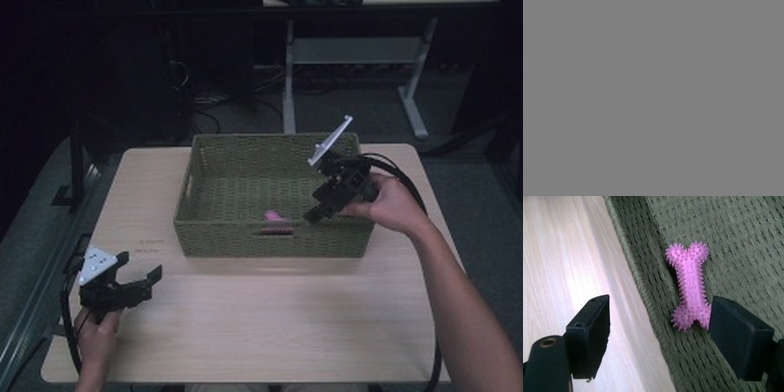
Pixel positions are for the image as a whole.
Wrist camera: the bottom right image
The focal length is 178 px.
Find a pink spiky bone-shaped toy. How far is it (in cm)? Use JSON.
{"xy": [690, 285], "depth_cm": 22.6}
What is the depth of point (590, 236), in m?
0.296
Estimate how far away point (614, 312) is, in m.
0.262
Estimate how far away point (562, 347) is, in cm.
6.4
